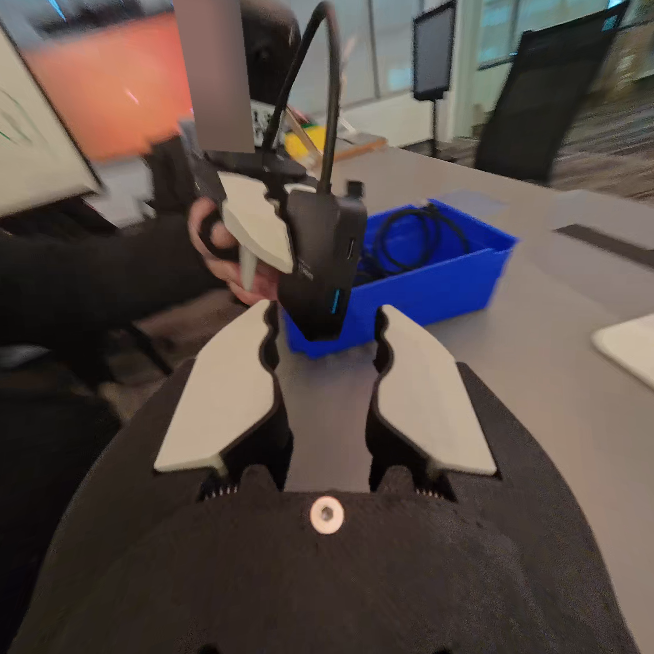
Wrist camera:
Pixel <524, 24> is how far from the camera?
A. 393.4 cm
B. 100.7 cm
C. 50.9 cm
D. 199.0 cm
A.
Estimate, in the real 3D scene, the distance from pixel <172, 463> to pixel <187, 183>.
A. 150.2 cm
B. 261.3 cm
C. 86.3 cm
A.
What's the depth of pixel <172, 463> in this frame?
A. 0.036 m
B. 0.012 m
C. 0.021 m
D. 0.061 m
D.
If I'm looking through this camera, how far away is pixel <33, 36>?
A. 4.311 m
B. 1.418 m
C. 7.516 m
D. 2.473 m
D.
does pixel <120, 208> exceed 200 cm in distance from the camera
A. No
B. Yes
B.
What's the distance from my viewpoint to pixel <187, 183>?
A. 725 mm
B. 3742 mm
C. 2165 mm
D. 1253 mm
D.
